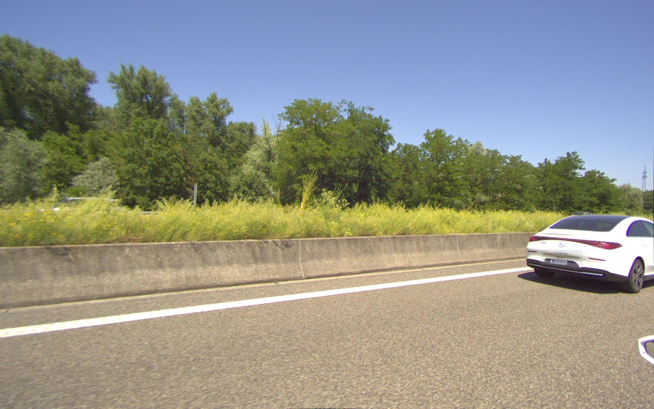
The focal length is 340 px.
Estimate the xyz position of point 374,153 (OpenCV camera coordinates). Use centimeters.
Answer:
(506, -578, 3760)

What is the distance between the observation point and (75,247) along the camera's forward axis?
5308 mm

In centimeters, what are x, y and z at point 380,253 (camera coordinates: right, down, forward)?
(128, 111, 836)

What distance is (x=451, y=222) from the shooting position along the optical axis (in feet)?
36.2

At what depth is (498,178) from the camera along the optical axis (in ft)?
173

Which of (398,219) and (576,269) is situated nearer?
(576,269)

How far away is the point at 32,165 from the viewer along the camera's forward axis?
31.1 m

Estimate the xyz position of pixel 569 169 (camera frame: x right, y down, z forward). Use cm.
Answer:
(4643, -703, 6481)

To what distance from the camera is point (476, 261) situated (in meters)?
6.02

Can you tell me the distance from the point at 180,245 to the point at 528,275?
5695 mm

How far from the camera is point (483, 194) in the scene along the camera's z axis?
2468 inches

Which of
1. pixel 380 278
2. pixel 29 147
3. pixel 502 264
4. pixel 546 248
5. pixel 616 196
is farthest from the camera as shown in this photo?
pixel 616 196

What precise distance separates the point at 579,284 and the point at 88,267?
789 centimetres

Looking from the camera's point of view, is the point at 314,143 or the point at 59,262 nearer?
the point at 59,262

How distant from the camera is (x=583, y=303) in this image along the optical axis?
5.44 metres

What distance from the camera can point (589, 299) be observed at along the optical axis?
5698mm

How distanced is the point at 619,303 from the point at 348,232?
5.11m

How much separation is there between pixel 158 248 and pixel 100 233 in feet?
3.11

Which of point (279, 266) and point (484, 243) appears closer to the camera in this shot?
point (484, 243)

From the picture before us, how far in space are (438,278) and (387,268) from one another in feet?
4.92

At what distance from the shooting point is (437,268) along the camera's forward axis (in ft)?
27.4

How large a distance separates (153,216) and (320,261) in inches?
138

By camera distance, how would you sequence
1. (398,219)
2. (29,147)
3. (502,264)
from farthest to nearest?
(29,147)
(398,219)
(502,264)
